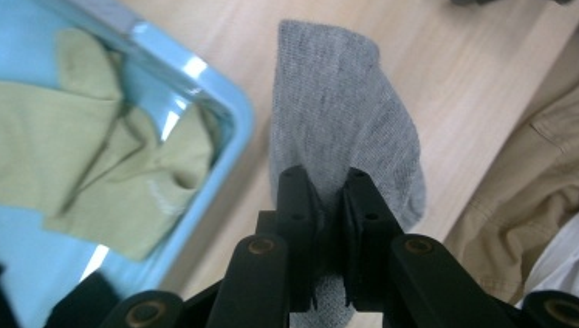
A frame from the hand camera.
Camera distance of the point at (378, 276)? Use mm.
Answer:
80mm
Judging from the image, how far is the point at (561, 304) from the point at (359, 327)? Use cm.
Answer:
23.1cm
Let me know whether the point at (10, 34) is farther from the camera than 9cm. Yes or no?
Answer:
yes
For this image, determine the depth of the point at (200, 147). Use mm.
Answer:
206mm
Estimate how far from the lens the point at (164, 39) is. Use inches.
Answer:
5.9in
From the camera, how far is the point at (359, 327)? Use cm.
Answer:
26.2cm
